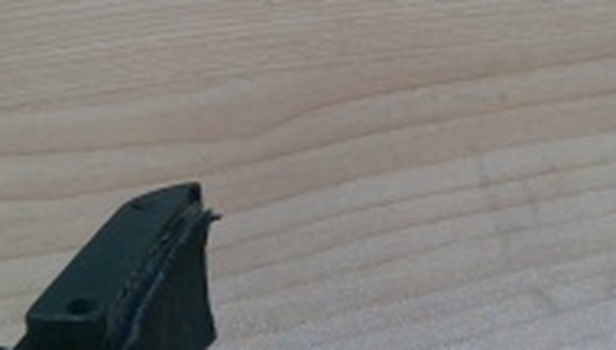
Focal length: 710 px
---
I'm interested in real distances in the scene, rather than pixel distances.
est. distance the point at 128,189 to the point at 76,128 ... 25mm
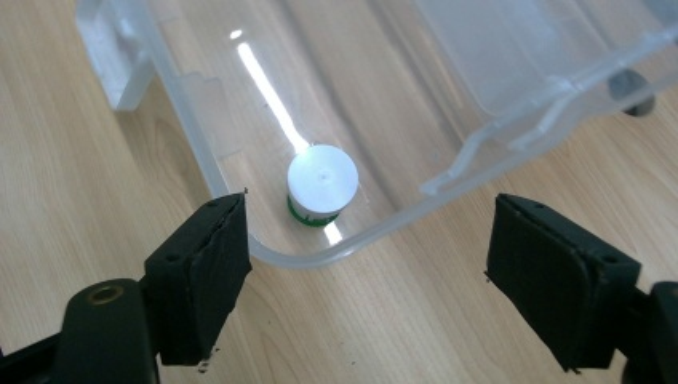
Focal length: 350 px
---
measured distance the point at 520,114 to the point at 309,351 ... 184mm
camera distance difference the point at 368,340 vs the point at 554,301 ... 159mm
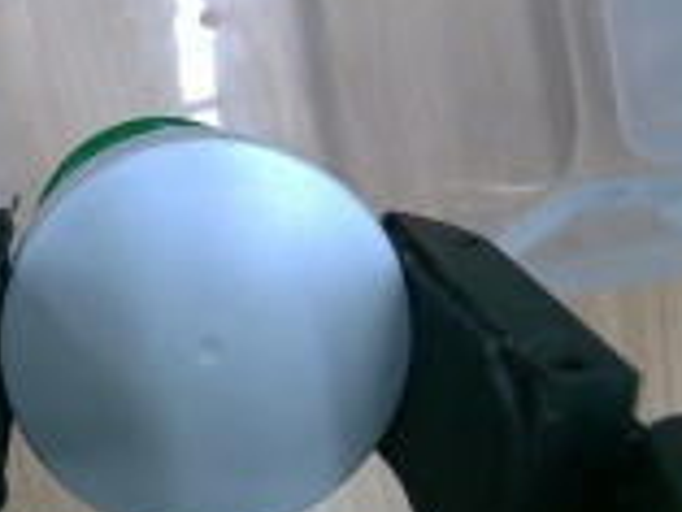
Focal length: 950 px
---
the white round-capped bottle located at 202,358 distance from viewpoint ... 89mm
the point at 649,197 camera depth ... 187mm
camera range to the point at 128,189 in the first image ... 171mm
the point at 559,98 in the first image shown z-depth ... 183mm
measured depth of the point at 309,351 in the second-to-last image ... 225mm
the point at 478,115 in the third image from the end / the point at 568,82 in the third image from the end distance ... 28mm
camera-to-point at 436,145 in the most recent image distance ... 301mm
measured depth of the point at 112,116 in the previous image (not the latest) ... 246mm
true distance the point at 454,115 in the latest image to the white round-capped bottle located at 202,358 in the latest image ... 225mm
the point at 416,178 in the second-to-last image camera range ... 268mm
